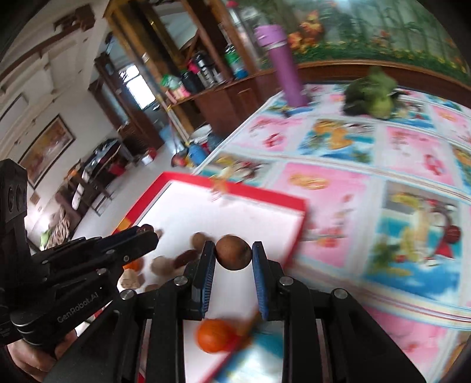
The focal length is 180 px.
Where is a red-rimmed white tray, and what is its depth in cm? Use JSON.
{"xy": [179, 204], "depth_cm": 28.5}
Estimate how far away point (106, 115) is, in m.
3.52
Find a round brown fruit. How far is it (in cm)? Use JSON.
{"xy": [232, 250], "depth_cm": 11.3}
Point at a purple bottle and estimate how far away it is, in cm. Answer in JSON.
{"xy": [280, 48], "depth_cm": 29.0}
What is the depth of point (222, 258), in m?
0.11
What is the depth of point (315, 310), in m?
0.06
